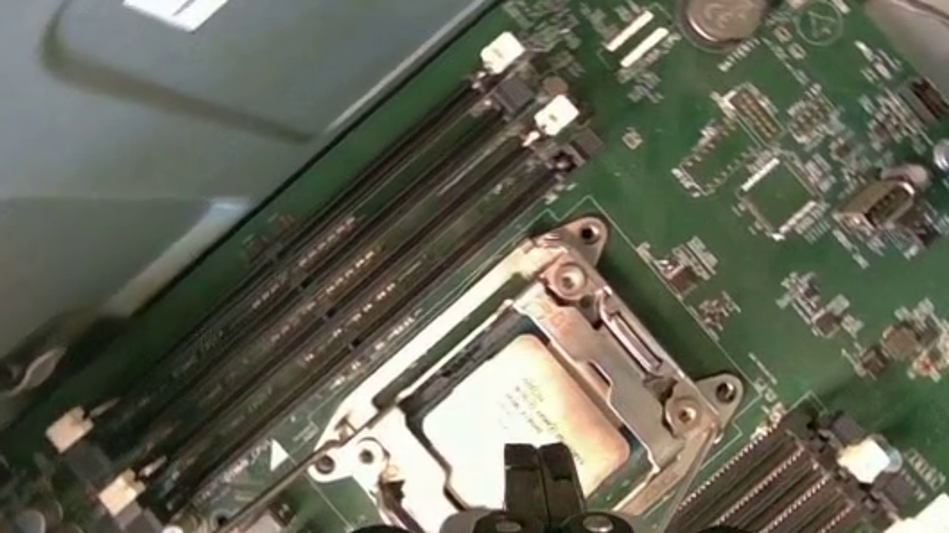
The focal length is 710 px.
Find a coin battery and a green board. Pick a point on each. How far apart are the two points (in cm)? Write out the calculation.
Coin battery: at (725, 2), depth ≈ 18.5 cm
Green board: at (713, 205), depth ≈ 19.1 cm
Difference in the image plane ≈ 5.3 cm
Depth difference = 19.1 - 18.5 = 0.6 cm
Straight-line distance = √(difference in the image plane² + depth difference²) = √(5.3² + 0.6²) = 5.3 cm
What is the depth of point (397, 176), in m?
0.189
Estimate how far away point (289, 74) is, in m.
0.132
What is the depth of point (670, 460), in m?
0.185
